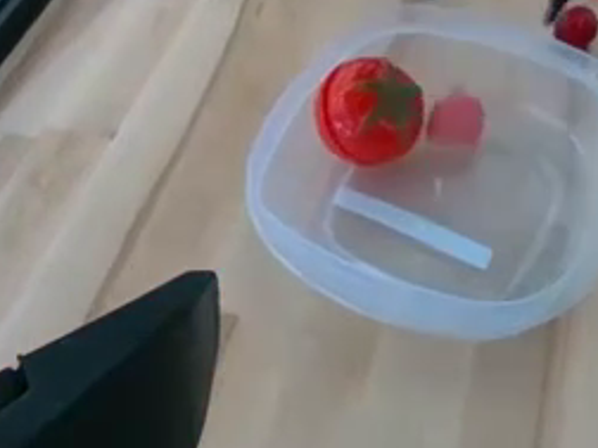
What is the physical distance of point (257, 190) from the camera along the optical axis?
358 mm

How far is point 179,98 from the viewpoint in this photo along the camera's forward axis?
0.46 m

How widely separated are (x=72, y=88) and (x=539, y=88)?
27.2cm

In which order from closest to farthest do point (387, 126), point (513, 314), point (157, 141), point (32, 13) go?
1. point (513, 314)
2. point (387, 126)
3. point (157, 141)
4. point (32, 13)

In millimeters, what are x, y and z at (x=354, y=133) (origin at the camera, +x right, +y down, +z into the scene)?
(28, -44, 371)

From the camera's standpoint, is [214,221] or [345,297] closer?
[345,297]

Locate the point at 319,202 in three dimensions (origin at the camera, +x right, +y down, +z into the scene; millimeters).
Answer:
(11, -11, 398)

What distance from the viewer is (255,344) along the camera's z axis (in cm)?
36.1

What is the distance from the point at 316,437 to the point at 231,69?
0.751ft

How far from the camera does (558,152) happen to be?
1.306 feet

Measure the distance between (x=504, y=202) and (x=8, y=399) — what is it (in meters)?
0.34

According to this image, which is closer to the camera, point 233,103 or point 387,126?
point 387,126

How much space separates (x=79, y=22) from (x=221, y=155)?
0.15 meters

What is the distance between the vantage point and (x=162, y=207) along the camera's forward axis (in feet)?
1.35

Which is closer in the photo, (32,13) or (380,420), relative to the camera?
(380,420)

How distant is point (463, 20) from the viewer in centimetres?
40.3

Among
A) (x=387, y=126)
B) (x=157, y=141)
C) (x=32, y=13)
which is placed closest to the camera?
(x=387, y=126)

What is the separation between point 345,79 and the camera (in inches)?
14.70

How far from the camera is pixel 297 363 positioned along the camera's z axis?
0.35 metres

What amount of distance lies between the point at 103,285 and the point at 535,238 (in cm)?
21.3

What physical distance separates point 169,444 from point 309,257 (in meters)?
0.24

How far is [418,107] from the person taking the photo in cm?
37.8

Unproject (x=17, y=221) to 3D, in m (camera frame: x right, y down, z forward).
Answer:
(-0.145, -0.002, 0.419)
